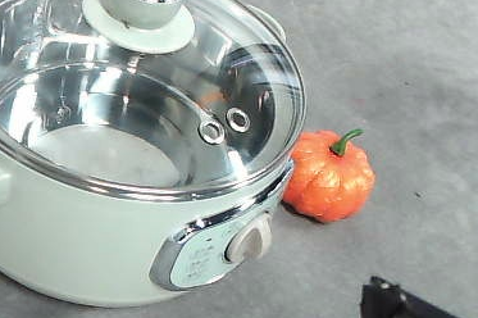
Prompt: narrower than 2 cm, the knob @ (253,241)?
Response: no

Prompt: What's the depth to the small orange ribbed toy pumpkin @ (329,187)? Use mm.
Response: About 489 mm from the camera.

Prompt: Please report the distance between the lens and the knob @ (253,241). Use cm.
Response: Depth: 36.9 cm.

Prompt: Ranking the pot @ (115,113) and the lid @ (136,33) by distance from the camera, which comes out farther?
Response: The pot lies farther out.

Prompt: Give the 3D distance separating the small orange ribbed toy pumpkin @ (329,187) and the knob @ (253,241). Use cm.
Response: approx 14.9 cm

